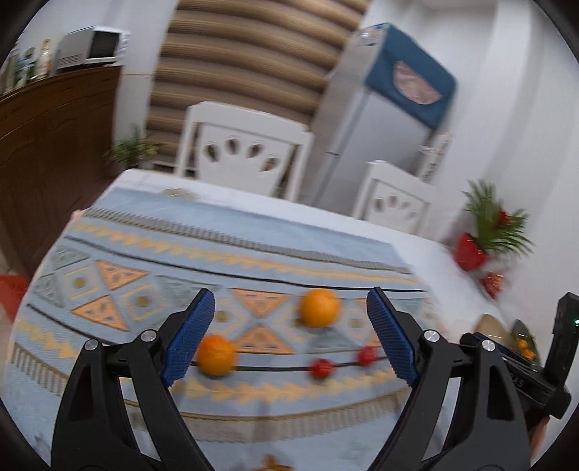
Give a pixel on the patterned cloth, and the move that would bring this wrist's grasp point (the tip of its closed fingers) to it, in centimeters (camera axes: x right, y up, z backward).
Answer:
[152,232], offset (-21.5, 3.5, -17.3)

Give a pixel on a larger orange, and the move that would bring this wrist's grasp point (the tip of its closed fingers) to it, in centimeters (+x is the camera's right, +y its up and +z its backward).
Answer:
[320, 307], offset (4.0, -6.1, -14.1)

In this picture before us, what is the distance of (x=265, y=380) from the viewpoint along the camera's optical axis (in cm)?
21.0

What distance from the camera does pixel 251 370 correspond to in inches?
8.43

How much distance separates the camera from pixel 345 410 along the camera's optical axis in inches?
7.95

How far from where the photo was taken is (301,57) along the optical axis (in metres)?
1.257

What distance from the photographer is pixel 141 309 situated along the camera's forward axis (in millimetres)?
212

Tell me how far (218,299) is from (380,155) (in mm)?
1150

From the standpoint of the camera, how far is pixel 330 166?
3.744ft

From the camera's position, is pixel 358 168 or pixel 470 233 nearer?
pixel 470 233

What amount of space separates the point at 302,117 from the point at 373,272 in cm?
149.4

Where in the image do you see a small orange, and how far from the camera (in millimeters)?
(215,354), 188 millimeters

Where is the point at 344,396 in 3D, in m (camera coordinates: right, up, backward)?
(0.069, -0.205, -0.217)

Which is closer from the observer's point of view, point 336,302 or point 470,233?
point 336,302

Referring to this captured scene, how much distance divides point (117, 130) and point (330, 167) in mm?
1717

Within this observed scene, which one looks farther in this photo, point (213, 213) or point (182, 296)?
point (213, 213)

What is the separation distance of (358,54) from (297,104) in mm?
677

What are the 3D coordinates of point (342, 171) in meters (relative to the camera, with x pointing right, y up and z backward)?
(0.284, 0.329, -1.159)

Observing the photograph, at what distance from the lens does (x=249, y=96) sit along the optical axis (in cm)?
140.7

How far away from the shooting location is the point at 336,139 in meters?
1.051
